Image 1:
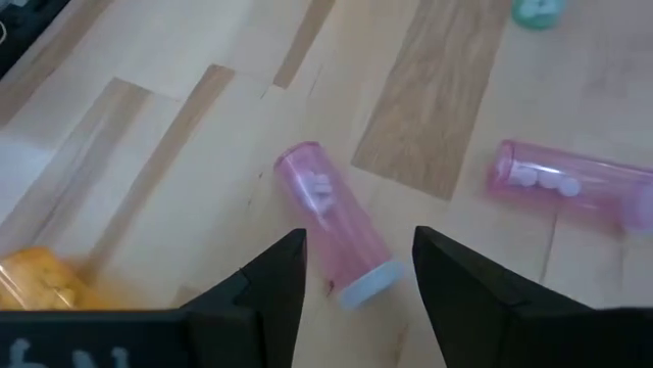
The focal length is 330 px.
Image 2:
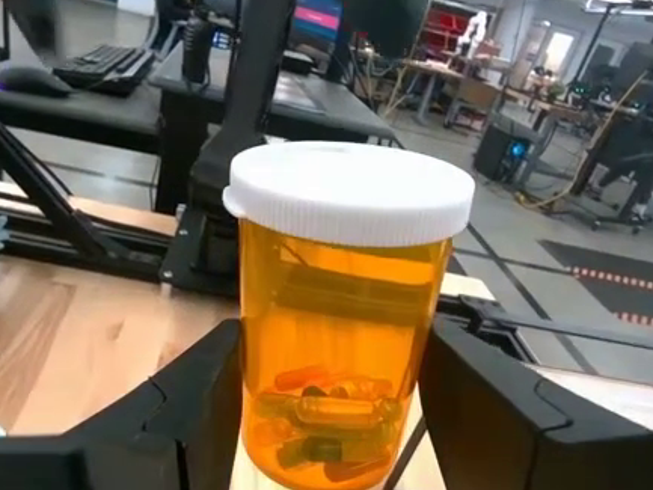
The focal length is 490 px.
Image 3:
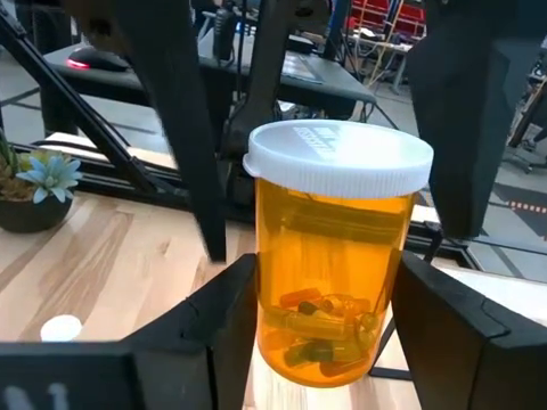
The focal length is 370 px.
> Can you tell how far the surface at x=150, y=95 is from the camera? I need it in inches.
3.3 in from the camera.
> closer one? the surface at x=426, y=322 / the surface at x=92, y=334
That's the surface at x=426, y=322.
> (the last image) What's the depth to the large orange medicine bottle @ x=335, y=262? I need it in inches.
About 3.4 in.
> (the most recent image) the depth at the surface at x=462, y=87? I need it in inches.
Approximately 4.3 in.
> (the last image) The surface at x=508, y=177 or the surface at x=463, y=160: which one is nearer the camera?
It's the surface at x=463, y=160.
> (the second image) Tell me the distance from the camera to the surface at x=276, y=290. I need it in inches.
3.4 in or so.
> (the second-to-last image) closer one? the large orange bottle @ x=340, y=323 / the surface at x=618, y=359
Going with the large orange bottle @ x=340, y=323.
